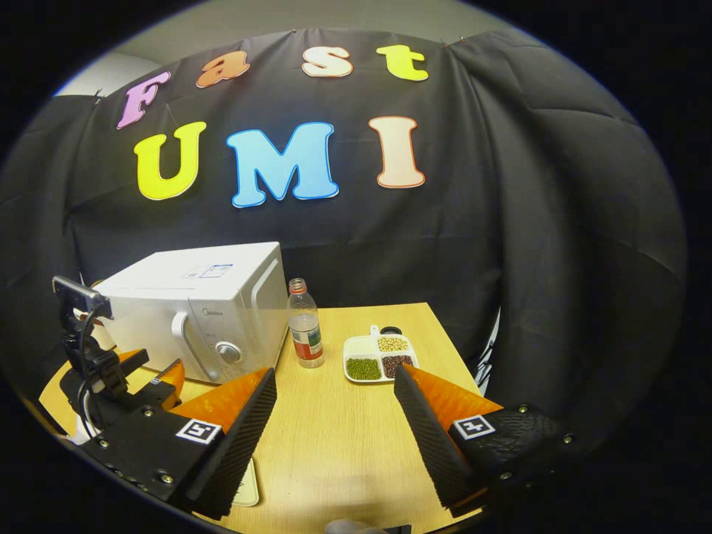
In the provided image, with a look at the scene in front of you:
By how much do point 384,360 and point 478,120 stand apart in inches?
35.42

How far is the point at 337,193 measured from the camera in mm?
705

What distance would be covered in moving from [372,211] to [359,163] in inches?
7.14

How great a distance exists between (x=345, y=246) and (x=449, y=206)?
38.1 cm

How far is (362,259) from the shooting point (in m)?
0.774

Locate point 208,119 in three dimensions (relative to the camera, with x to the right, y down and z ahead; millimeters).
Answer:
(-482, -584, 537)

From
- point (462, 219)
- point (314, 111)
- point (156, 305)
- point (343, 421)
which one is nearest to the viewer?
point (156, 305)

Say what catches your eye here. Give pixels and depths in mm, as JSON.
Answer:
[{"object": "divided dish", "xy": [380, 358], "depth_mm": 463}, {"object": "bottle", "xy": [305, 325], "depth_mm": 414}, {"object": "microwave oven", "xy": [205, 303], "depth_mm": 282}]

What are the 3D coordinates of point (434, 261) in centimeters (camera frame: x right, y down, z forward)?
(27.3, -2.2, 78.7)

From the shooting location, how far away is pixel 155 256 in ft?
1.560

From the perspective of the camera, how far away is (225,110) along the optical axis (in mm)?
542

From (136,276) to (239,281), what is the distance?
28.8 centimetres

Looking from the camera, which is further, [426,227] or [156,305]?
[426,227]

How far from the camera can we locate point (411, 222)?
0.747m

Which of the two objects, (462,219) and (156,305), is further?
(462,219)

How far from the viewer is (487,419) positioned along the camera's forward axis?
6.5cm

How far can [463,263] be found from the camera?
0.792 metres

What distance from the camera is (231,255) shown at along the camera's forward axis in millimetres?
465
